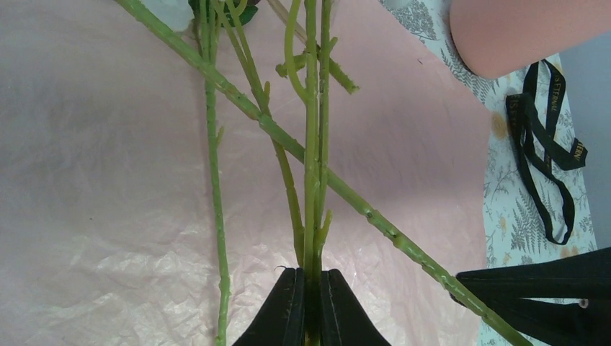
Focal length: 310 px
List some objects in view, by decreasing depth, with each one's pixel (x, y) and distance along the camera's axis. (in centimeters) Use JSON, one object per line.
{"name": "black ribbon", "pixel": [522, 113], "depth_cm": 43.5}
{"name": "pink vase", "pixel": [495, 39], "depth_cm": 34.4}
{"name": "pink wrapping paper", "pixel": [106, 231], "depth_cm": 16.2}

